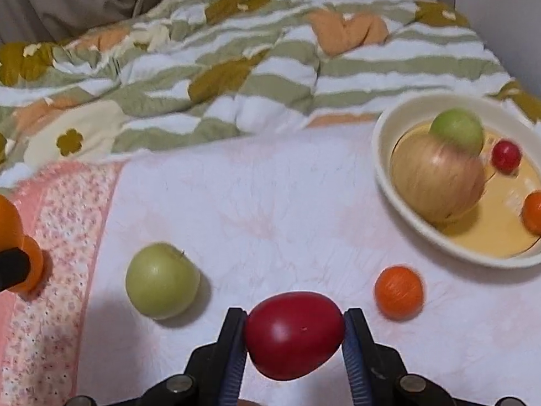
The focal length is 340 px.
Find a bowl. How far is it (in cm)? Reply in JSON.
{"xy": [418, 110], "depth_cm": 30.5}
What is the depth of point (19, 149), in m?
0.63
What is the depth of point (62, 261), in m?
0.28
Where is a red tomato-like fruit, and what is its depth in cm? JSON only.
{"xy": [295, 330], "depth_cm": 10.4}
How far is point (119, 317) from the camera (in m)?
0.24
